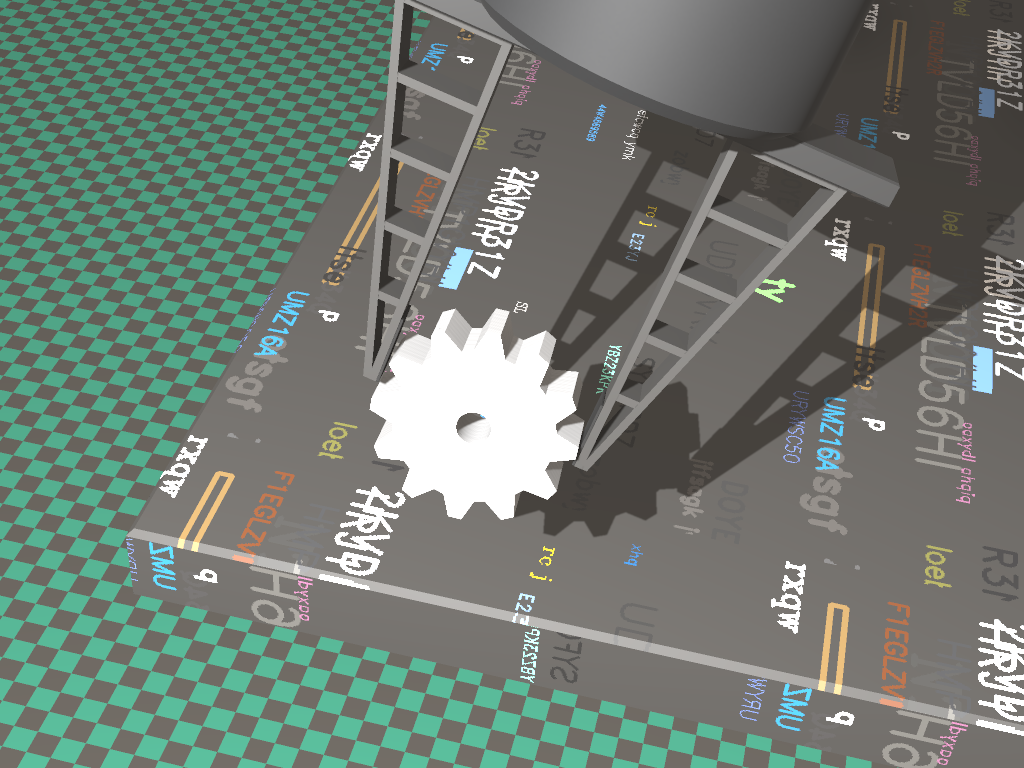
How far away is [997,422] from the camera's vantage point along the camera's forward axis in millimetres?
549

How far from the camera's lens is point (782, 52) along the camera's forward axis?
0.314 meters

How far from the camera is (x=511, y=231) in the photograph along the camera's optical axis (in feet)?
2.023

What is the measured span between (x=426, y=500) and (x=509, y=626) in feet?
0.176

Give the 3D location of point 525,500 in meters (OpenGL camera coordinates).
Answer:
(0.004, -0.037, -0.506)

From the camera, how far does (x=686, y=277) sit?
0.365m

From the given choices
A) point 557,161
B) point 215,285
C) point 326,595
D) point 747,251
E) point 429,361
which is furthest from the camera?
point 215,285

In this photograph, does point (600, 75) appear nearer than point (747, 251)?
Yes

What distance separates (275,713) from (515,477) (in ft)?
4.178

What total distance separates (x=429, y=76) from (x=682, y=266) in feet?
0.236

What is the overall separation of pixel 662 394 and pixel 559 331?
0.154 ft

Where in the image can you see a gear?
(491, 388)

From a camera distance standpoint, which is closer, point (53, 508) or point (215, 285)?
point (53, 508)

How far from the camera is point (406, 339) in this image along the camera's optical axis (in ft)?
1.280

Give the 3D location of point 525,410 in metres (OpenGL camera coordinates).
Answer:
(0.003, -0.006, -0.383)

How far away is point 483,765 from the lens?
1572 millimetres

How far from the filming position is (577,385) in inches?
15.29

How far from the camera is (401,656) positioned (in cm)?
166.9
